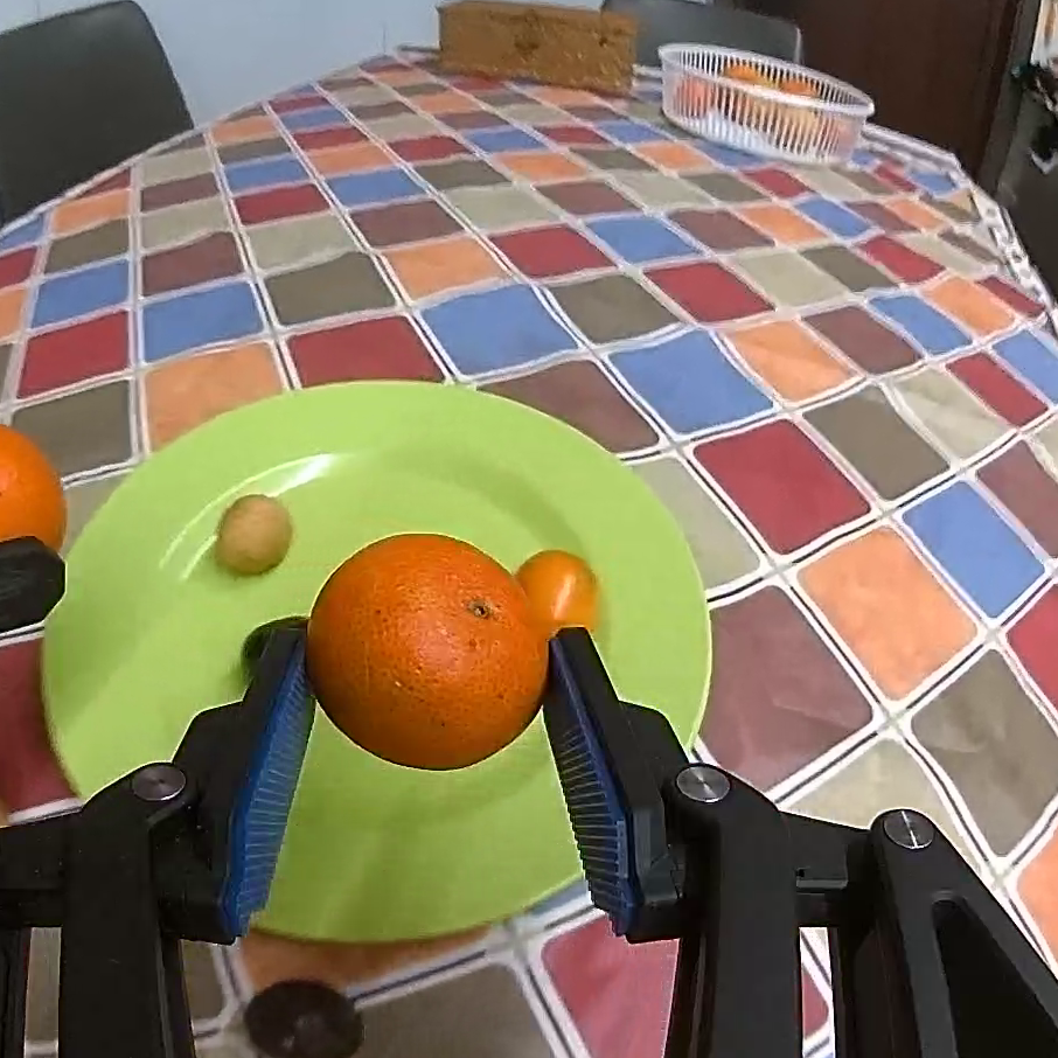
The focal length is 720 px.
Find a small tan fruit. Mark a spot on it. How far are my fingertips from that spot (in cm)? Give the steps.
Where the fingertips would meet: at (435, 651), depth ≈ 12.9 cm
Small tan fruit: at (252, 531), depth ≈ 24.2 cm
Forward = object depth - fingertip depth = 24.2 - 12.9 = 11.3 cm
Right of the fingertips ≈ -6.2 cm
Down from the fingertips ≈ -0.9 cm
Total distance = √(forward² + right² + down²) = √(11.3² + (-6.2)² + (-0.9)²) = 12.9 cm
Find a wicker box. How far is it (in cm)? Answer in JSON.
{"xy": [506, 41], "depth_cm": 81.0}
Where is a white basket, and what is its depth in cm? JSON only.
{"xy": [752, 115], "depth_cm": 66.4}
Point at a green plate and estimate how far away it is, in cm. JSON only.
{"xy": [389, 853], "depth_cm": 17.0}
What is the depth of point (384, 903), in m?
0.156
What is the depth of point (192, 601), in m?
0.240
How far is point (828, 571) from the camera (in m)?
0.257
